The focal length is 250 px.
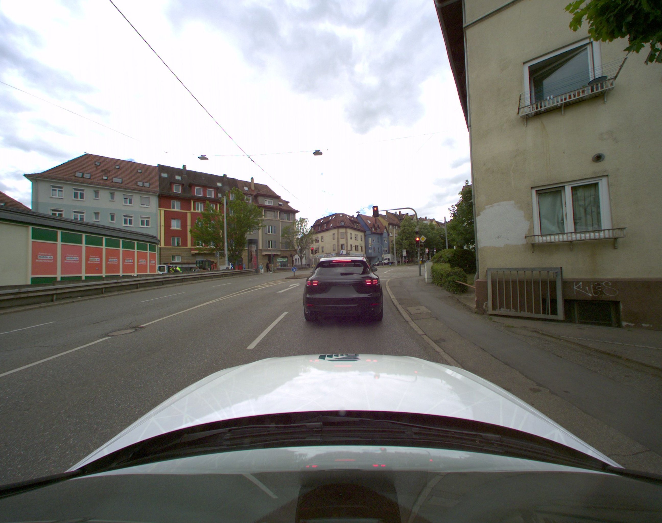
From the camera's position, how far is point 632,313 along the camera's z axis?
188 inches

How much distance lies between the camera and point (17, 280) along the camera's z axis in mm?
10464

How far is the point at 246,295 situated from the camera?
11119 mm

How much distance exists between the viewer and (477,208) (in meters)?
6.37

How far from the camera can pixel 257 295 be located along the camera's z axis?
11104 millimetres

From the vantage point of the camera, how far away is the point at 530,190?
5.78 meters

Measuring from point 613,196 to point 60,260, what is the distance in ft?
66.8

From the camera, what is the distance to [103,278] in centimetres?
1237

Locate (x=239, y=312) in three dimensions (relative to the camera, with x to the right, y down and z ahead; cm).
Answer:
(-287, 155, 738)

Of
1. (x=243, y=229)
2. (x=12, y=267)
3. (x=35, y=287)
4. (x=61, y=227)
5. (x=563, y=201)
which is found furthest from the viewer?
(x=243, y=229)

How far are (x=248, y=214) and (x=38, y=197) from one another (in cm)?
3228

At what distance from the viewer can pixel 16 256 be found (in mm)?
10474

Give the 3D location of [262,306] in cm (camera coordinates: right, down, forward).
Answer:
(-246, 156, 833)

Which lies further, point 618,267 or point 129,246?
point 129,246

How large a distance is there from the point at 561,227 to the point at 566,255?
63cm

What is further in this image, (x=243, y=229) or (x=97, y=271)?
(x=243, y=229)

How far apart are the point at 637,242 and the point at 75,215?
2178 inches

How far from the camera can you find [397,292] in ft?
34.0

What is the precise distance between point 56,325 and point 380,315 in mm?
8412

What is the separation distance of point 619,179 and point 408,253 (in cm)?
6117

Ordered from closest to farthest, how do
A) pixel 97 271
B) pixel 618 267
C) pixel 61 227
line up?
pixel 618 267 → pixel 61 227 → pixel 97 271

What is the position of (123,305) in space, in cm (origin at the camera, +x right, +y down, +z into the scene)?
(-809, 170, 943)

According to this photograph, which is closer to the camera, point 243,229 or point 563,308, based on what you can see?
point 563,308
